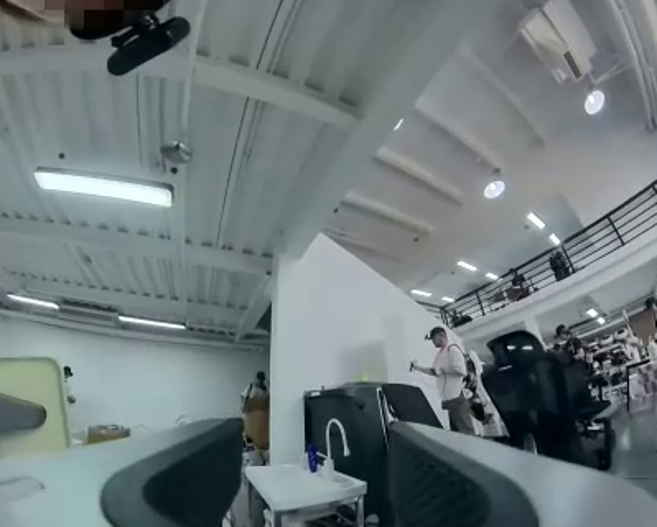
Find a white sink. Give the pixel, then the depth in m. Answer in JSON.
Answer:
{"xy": [305, 488], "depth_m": 0.890}

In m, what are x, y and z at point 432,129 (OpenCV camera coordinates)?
(2.299, -3.018, 5.136)

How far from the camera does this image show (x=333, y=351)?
2.987 meters

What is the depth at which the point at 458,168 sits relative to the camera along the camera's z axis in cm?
603.0

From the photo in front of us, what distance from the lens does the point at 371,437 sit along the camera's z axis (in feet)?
4.730

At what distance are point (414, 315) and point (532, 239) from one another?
6.011 metres

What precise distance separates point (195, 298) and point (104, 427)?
2.907 metres

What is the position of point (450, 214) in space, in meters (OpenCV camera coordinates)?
(3.798, -1.578, 7.457)

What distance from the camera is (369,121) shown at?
1.369 m

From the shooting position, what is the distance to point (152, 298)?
3533mm

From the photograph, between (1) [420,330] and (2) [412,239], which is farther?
(2) [412,239]

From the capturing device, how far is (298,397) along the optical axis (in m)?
1.839

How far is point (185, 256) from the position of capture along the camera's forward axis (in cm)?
246.7

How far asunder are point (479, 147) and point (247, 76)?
603.5 cm

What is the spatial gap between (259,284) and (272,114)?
6.932 feet

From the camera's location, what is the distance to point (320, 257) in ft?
12.407

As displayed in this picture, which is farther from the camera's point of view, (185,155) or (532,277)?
(532,277)

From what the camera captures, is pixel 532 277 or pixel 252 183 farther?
pixel 532 277
